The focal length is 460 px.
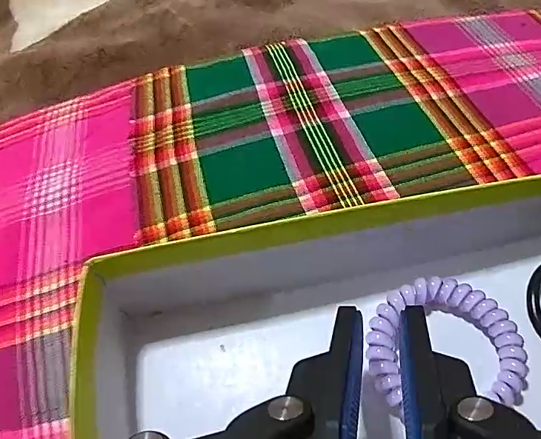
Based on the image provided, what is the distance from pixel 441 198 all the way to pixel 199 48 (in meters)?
0.327

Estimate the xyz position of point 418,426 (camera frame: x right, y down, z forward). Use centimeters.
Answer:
(2.5, 3.8, 7.3)

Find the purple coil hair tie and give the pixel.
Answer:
[502, 336]

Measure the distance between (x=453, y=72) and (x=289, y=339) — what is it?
0.182 meters

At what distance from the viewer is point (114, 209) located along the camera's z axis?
7.78 inches

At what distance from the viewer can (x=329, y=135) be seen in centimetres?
21.2

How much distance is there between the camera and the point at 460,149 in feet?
0.652

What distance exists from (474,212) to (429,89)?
0.361ft

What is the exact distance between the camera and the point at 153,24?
43.3cm

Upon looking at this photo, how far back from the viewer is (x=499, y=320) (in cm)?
13.6

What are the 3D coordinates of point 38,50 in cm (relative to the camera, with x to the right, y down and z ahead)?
(-26.2, -17.3, 42.5)

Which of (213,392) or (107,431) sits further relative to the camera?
(213,392)

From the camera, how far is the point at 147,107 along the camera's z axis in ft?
0.789

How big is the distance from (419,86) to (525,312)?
0.460 feet

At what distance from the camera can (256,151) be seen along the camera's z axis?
0.210m

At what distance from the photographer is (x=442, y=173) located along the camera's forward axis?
7.50 inches

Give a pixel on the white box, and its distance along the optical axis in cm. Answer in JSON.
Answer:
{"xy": [213, 351], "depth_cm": 15.0}

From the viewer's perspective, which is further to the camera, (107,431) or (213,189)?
(213,189)

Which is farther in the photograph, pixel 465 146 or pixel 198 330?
pixel 465 146
